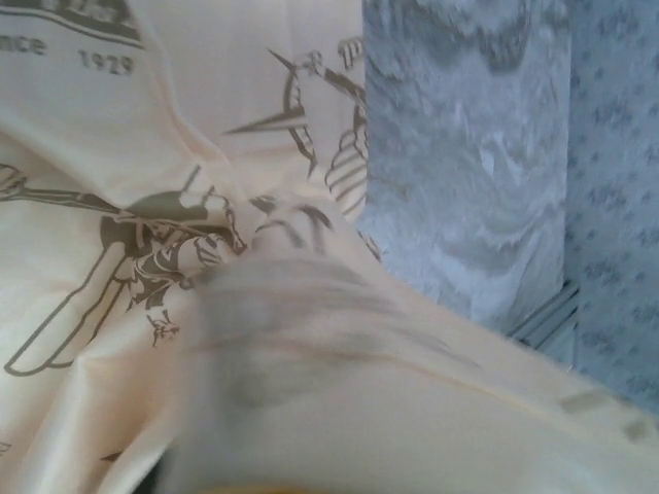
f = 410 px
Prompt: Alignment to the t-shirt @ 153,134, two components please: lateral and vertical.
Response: left by 74 millimeters, up by 43 millimeters

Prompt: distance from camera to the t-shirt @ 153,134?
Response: 160 millimeters

